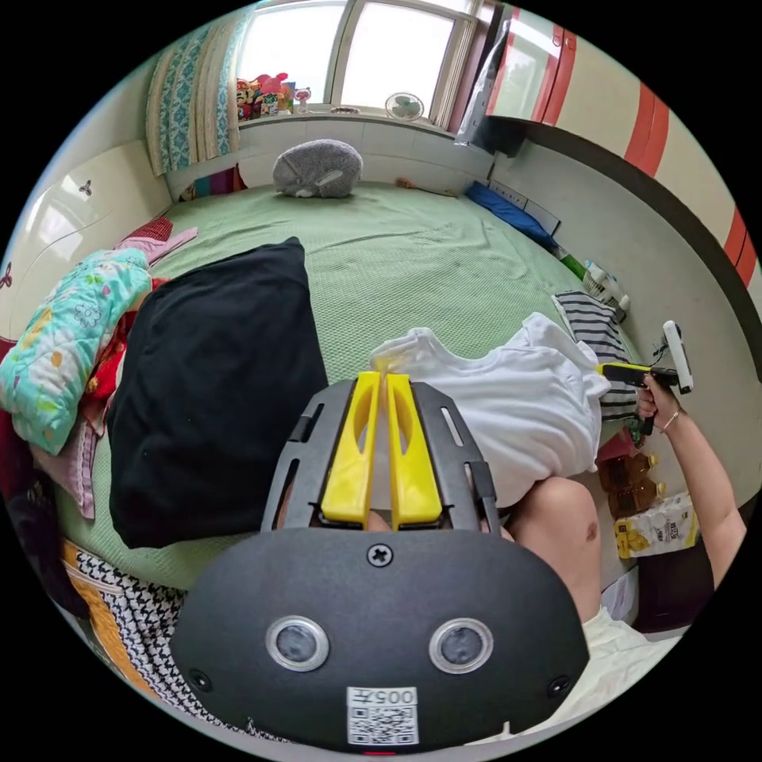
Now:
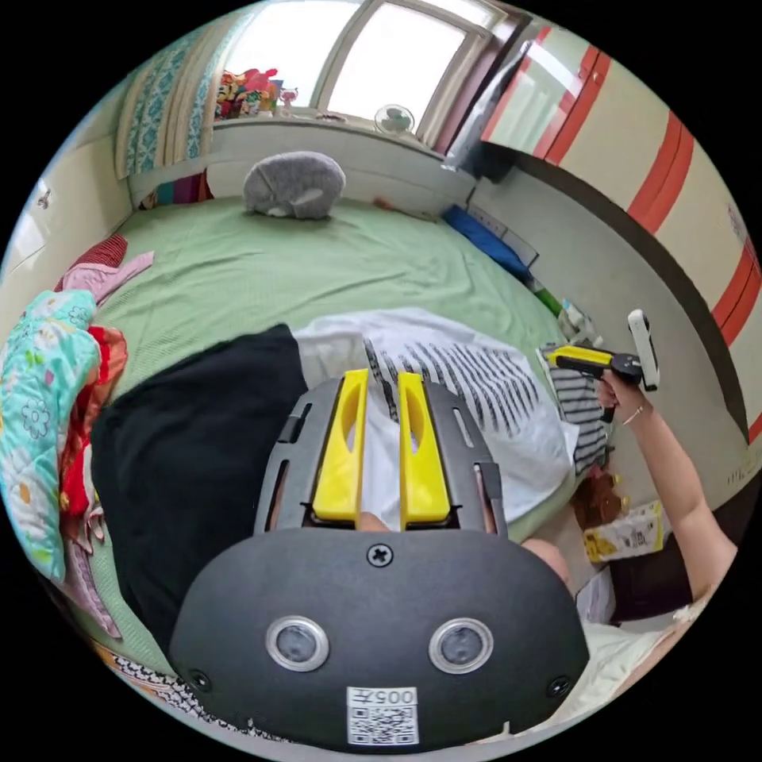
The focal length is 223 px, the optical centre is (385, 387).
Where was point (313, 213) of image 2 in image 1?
[336, 191]
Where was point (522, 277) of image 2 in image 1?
[546, 244]
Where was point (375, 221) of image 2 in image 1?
[395, 197]
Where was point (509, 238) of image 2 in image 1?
[530, 208]
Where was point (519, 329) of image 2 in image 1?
[535, 279]
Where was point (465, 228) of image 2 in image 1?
[487, 202]
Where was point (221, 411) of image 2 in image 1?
[241, 281]
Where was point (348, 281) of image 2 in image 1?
[364, 235]
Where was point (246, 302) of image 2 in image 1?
hidden
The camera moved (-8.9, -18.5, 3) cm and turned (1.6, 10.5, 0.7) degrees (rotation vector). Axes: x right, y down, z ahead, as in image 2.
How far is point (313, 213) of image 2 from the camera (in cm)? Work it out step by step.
Same point in image 1: (336, 191)
Lens distortion: too large to triangulate
Depth ≈ 84.3 cm
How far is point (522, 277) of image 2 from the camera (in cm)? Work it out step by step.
Same point in image 1: (546, 244)
Lens distortion: too large to triangulate
Depth ≈ 125.4 cm
